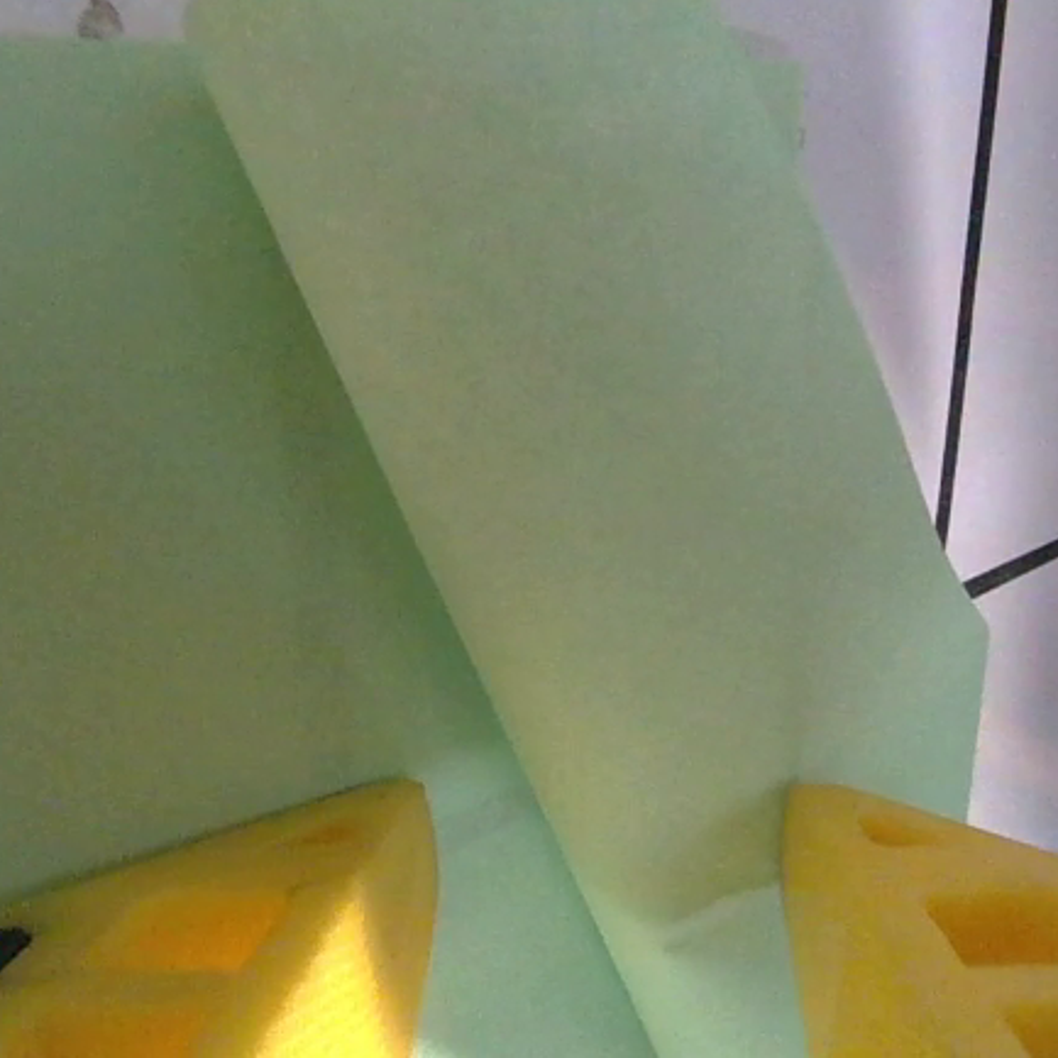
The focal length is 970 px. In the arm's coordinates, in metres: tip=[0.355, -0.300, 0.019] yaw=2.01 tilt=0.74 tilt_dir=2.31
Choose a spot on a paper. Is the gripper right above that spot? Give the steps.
Paper: at (521, 167)
Where the gripper would land: (599, 829)
Error right in the picture ≈ -0.012 m
Error up in the picture ≈ 0.061 m
Picture right, in the arm's axes = (cos(yaw), sin(yaw)) = (cos(2.01), sin(2.01)) = (-0.425, 0.905)
Picture up, in the arm's axes = (-sin(yaw), cos(yaw)) = (-0.905, -0.425)
Move = error right * picture right + error up * picture up = -0.012 * (-0.425, 0.905) + 0.061 * (-0.905, -0.425) = (-0.050, -0.037) m
Goal = tip + move = (0.355, -0.300) + (-0.050, -0.037) = (0.305, -0.337) m
Length of the move = sqrt((-0.050)^2 + (-0.037)^2) = 0.062 m
Lined up (within 0.02 m)? 0.062 >= 0.02, so no
